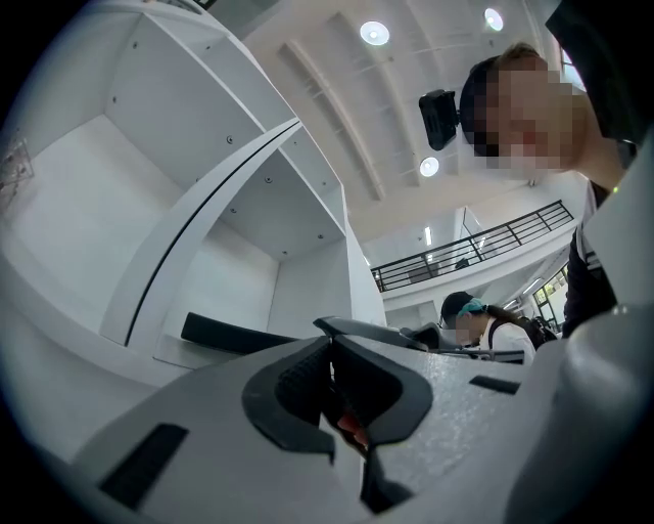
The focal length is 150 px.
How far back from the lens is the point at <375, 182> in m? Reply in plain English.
It's roughly 4.91 m from the lens.
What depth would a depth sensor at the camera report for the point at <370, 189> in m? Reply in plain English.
Maybe 5.13 m.
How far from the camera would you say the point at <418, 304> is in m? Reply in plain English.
About 3.22 m from the camera.
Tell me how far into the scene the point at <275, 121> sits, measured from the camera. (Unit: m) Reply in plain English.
Maybe 0.40 m.
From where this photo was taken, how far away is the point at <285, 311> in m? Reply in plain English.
It's about 0.38 m away.
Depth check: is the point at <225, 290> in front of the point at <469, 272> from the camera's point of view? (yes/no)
yes
